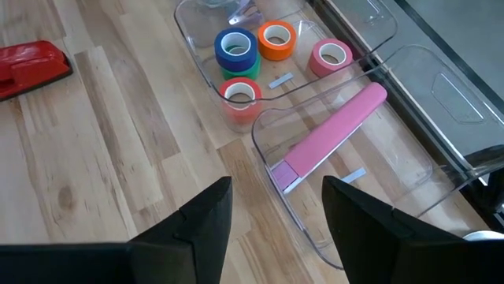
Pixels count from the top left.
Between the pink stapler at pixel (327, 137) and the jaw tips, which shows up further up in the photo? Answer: the pink stapler at pixel (327, 137)
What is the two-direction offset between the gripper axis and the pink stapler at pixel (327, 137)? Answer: 2.9 inches right; 1.7 inches down
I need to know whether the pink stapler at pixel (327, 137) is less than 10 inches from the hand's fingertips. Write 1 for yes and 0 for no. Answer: 1
